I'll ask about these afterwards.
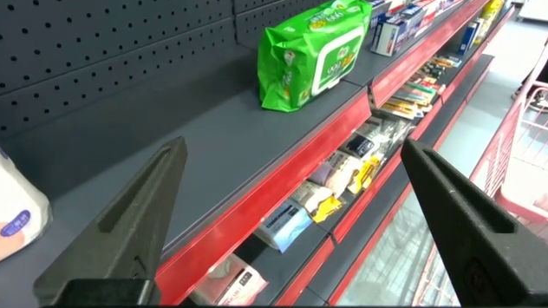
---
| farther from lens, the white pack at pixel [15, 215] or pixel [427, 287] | Pixel [427, 287]. |
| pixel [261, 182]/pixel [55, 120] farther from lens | Pixel [55, 120]. |
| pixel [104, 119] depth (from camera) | 40 cm. |
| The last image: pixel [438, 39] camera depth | 66 cm. |
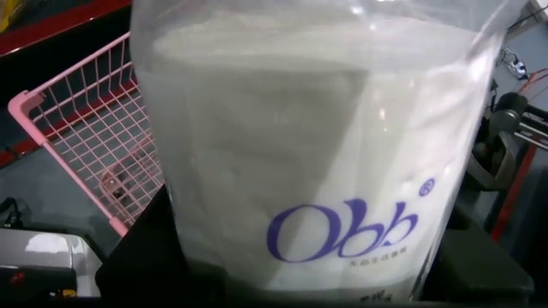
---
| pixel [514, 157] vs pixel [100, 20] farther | Pixel [514, 157]. |
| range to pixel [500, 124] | 127 cm. |
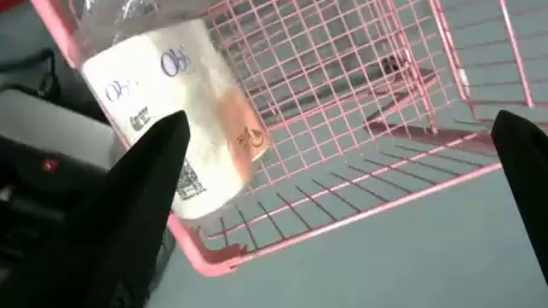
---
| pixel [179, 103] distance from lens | 33 cm. |
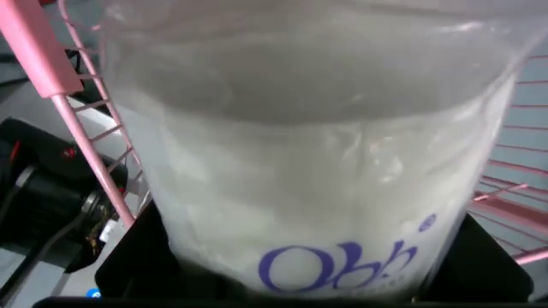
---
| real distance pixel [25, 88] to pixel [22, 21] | 56 cm. |
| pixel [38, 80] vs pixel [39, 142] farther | Pixel [39, 142]. |
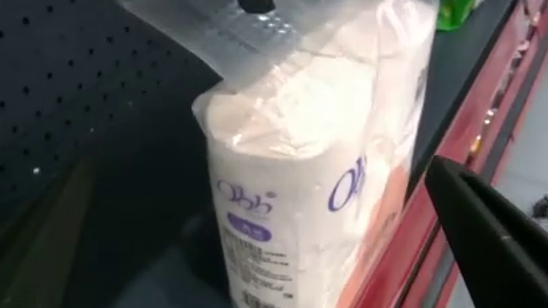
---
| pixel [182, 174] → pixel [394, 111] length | 22 cm. |
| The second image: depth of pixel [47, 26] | 67 cm. |
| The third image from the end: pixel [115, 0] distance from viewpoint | 34 cm. |
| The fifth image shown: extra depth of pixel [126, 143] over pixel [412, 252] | 8 cm. |
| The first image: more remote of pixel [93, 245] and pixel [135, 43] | Pixel [135, 43]. |
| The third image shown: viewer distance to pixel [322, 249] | 112 cm. |
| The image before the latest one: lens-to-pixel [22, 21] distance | 15 cm. |
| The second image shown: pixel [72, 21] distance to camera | 70 cm. |
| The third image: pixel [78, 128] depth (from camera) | 82 cm. |
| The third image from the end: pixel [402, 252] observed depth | 115 cm. |
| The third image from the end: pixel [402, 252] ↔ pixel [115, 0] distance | 105 cm. |
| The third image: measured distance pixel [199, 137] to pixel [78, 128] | 58 cm. |
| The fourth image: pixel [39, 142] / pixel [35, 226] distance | 22 cm. |
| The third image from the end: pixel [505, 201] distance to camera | 113 cm. |
